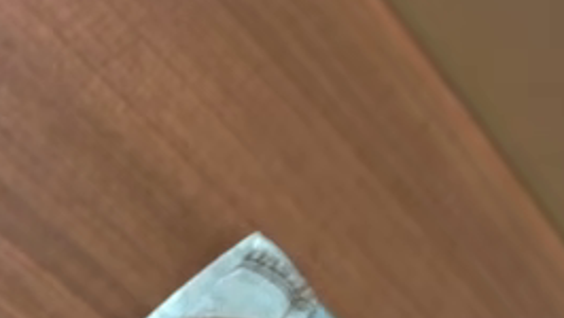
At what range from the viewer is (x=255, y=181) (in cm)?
27.7

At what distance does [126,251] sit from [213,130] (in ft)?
0.21

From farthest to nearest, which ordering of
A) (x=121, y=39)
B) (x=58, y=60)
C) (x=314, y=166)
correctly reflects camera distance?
1. (x=314, y=166)
2. (x=121, y=39)
3. (x=58, y=60)

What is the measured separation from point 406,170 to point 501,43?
0.09 m

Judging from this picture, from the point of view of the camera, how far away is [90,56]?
0.825 feet

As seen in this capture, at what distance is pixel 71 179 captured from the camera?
22.8 cm

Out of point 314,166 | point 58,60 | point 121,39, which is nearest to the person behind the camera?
point 58,60

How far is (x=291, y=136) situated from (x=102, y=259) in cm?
10.6

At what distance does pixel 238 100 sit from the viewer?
288 millimetres

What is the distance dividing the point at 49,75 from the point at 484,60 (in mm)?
227

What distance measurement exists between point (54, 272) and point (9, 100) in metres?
0.06

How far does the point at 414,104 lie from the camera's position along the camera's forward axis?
1.195 feet

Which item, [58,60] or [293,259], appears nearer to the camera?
[58,60]

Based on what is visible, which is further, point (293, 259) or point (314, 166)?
point (314, 166)

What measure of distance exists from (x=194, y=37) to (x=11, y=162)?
0.10 metres

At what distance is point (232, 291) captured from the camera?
24.2 centimetres

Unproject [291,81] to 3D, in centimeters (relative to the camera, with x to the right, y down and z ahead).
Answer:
(0.5, -3.4, 31.2)

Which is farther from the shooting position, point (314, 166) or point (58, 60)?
point (314, 166)

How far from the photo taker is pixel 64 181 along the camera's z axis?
0.23 m

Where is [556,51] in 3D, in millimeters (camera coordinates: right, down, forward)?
(138, -54, 344)

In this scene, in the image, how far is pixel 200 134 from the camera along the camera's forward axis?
26.9cm

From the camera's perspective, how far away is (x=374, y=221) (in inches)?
12.26

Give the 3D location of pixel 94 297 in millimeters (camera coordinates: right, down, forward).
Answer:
(-59, 44, 217)
